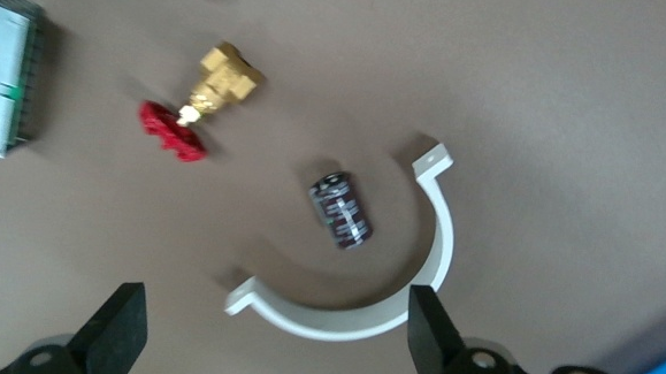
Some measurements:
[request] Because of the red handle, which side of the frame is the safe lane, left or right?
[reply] Right
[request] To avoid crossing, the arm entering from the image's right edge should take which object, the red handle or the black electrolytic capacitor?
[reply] The black electrolytic capacitor
